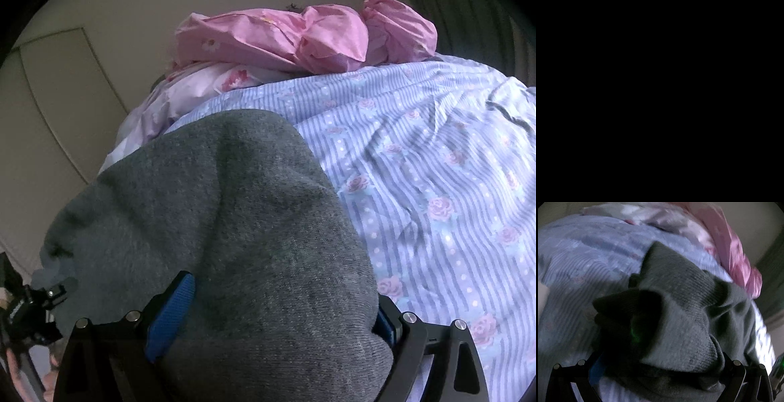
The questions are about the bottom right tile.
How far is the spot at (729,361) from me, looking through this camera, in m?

About 0.067 meters.

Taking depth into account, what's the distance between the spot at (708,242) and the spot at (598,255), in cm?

About 47.0 centimeters.

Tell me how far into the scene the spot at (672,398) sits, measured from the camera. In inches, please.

About 2.5 inches.

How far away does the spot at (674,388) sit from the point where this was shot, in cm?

About 6.6 centimeters.

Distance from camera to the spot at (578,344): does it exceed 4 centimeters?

Yes.

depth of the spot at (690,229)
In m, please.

About 0.371 meters.

